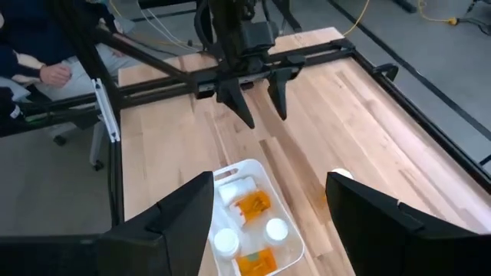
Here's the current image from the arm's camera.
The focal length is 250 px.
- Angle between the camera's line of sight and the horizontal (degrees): 53 deg
